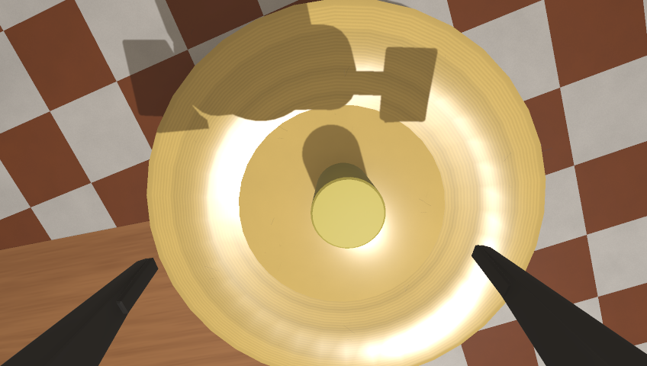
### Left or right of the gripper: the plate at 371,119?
right

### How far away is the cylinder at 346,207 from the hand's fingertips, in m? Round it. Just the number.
0.05

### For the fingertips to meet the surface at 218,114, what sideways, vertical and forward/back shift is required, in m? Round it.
0.06 to the left, 0.02 up, 0.11 forward

